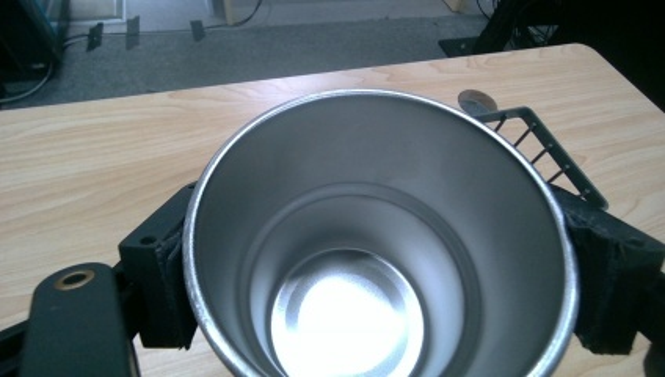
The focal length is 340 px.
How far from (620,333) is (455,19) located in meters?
1.919

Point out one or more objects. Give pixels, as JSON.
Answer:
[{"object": "shiny round steel cup", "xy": [380, 236]}]

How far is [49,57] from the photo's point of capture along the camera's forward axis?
1130mm

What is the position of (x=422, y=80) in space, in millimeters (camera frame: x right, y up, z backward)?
(109, 131, -412)

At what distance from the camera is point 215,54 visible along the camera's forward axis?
4.418 ft

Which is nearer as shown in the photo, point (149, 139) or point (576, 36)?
point (149, 139)

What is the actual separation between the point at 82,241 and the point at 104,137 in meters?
0.105

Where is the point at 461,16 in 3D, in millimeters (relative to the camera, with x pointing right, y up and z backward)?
(652, 870, -1709)

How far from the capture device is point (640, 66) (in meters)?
1.044

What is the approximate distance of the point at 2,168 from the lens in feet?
0.941

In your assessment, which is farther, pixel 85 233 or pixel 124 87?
pixel 124 87

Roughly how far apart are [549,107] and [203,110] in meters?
0.406

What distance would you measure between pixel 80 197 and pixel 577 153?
49.8cm

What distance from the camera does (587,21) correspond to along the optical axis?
3.981 feet

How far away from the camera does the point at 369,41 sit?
150.6 centimetres

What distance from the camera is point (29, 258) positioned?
0.825ft

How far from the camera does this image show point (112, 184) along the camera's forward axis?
29.1 centimetres

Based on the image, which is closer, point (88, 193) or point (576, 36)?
point (88, 193)
